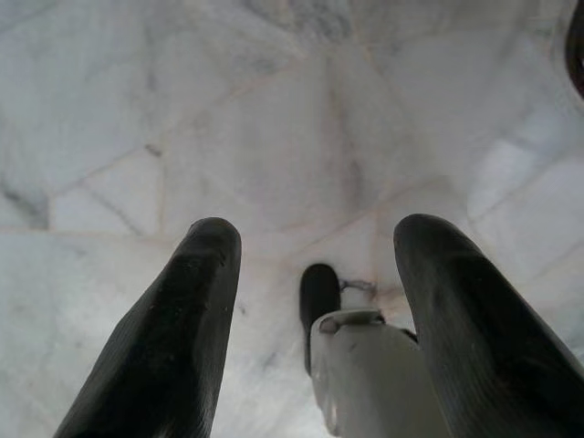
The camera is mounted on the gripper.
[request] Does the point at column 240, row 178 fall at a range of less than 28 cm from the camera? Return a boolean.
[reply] false
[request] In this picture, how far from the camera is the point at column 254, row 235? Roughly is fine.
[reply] 67 cm
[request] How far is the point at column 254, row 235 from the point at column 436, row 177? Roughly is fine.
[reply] 35 cm
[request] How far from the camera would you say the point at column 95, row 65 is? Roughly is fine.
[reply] 69 cm
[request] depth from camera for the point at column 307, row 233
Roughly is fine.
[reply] 67 cm
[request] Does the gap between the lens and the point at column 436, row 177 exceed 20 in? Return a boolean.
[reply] true
